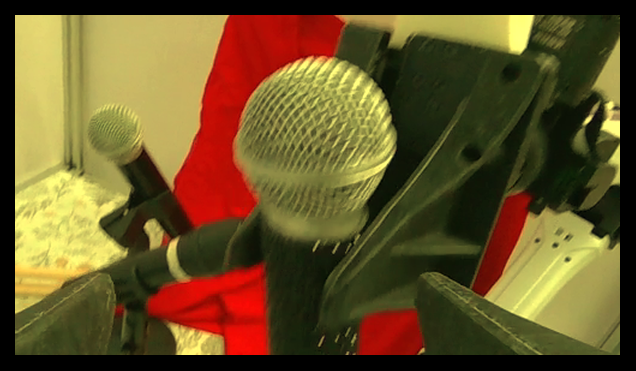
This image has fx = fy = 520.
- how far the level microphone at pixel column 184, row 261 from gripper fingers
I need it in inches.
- 10.8 inches
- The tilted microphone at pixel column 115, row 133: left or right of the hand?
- left
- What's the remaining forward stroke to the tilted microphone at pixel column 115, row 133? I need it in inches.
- 10.7 inches
